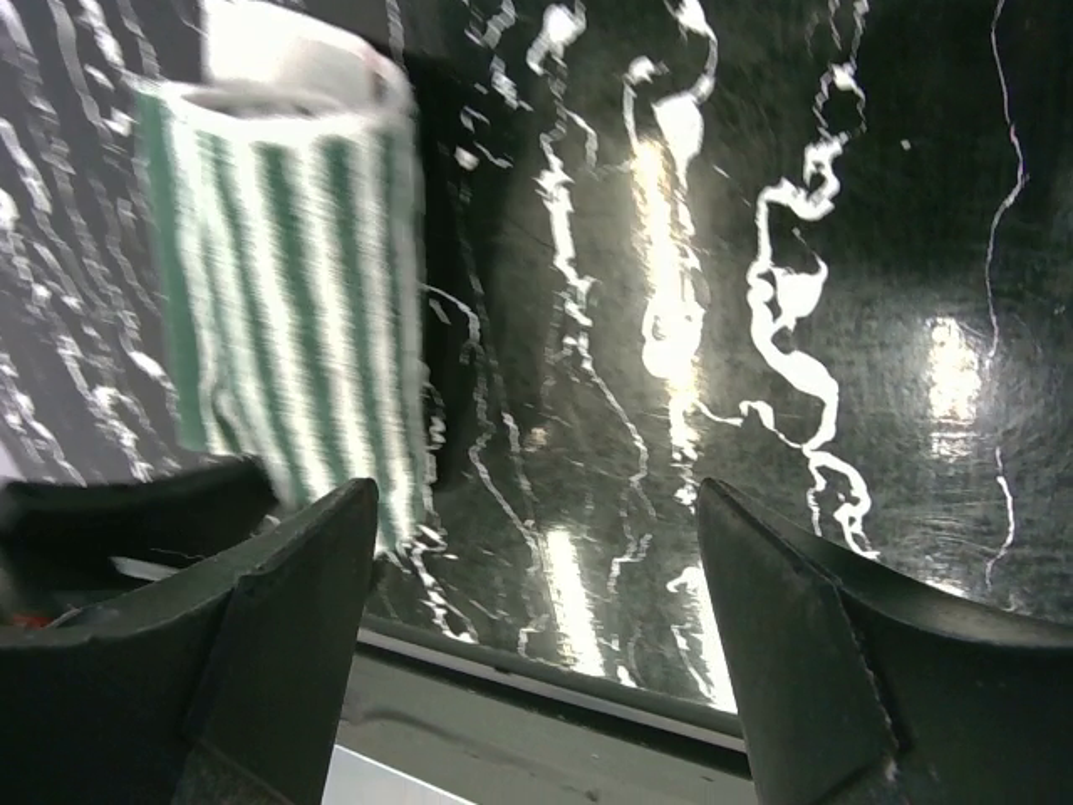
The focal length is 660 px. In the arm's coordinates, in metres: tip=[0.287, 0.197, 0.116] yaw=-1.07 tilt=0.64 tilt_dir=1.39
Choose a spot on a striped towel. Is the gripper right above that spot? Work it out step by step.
Striped towel: pixel (285, 180)
Where the gripper would land: (686, 344)
Offset right in the image ≈ -0.107 m
Offset up in the image ≈ 0.057 m
Image right, in the arm's axes = (cos(yaw), sin(yaw)) = (cos(-1.07), sin(-1.07)) = (0.480, -0.877)
Image up, in the arm's axes = (-sin(yaw), cos(yaw)) = (0.877, 0.480)
Move = offset right × image right + offset up × image up = -0.107 × (0.480, -0.877) + 0.057 × (0.877, 0.480) = (-0.001, 0.121) m
Goal = tip + move = (0.287, 0.197) + (-0.001, 0.121) = (0.286, 0.318) m
Length of the move = √((-0.001)² + 0.121²) = 0.121 m
Lined up (within 0.02 m)? 0.121 ≥ 0.02, so no
